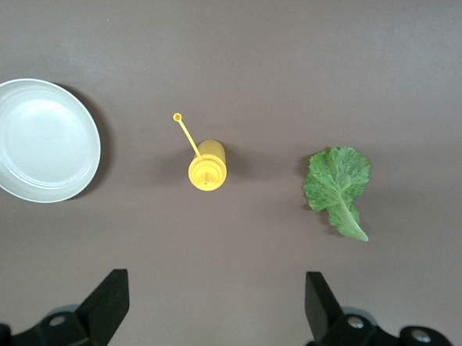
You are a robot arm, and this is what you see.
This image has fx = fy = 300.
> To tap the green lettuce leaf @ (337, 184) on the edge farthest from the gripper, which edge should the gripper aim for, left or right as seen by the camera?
Right
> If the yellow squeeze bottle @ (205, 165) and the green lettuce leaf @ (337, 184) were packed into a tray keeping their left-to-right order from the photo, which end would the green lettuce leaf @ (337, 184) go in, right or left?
Right
